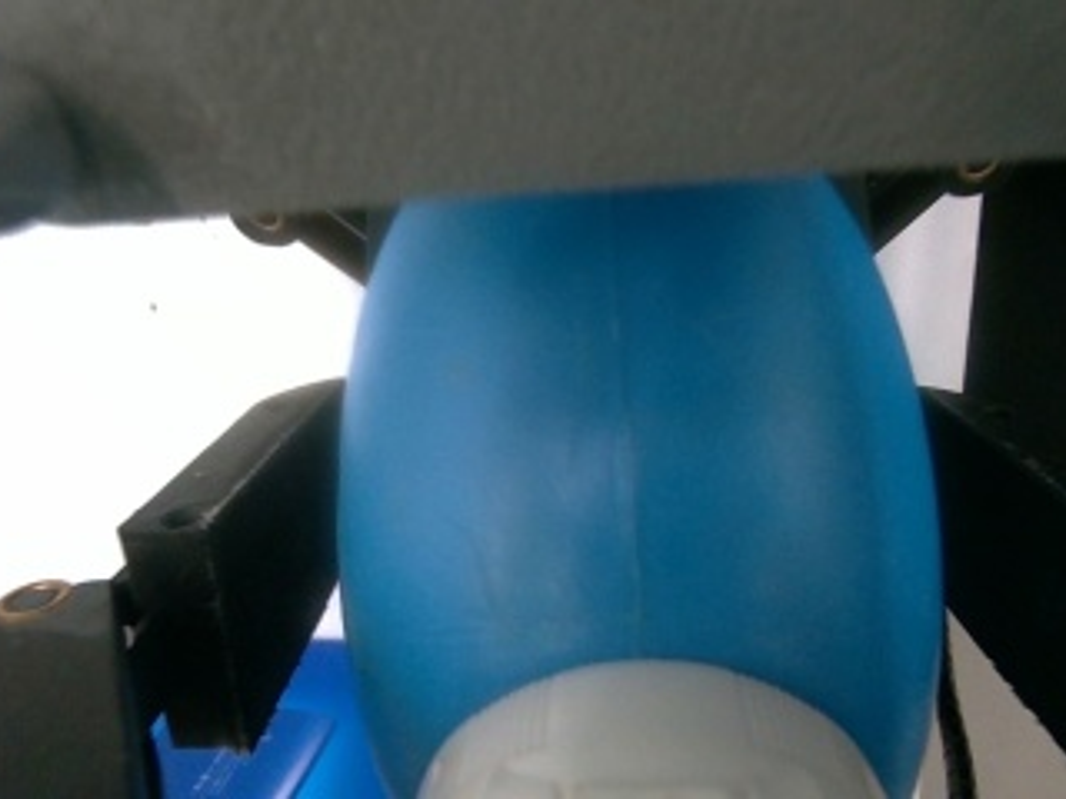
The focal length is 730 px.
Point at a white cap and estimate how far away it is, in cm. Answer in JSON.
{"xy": [637, 727], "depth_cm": 5.5}
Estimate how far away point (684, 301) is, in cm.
6.4
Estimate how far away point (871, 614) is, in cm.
6.4
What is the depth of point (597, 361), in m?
0.064
